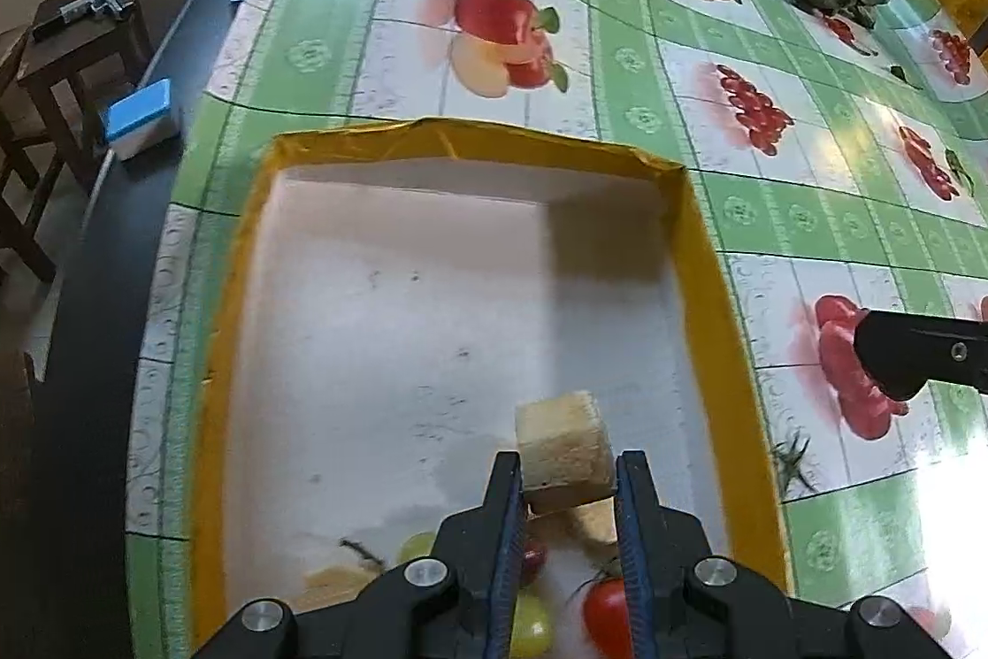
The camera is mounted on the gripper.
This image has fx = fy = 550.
(1) If the tomato seen at [607, 620] were moved to exactly where the pale yellow fruit chunk is, would it look smaller in the photo? Answer in JSON.
Solution: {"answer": "no"}
(2) To get the tomato seen at [607, 620] sharp after focusing on the pale yellow fruit chunk, would the focus have to move farther out? Answer in JSON.
Solution: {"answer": "yes"}
